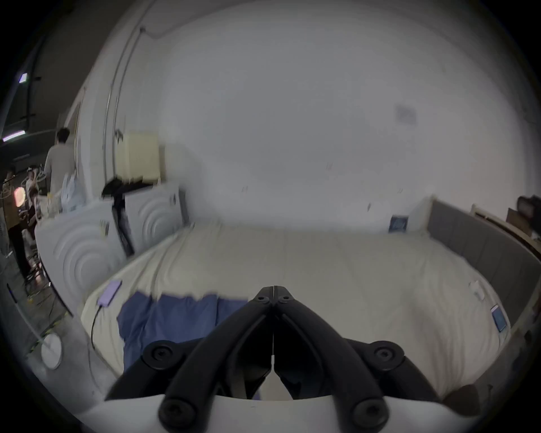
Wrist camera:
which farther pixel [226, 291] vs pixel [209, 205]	Pixel [209, 205]
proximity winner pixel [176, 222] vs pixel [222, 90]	Pixel [222, 90]
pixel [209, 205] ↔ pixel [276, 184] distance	62.6 centimeters
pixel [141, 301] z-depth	40.5 centimeters
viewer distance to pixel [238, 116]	107.9 centimeters
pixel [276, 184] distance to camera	118.0 centimeters
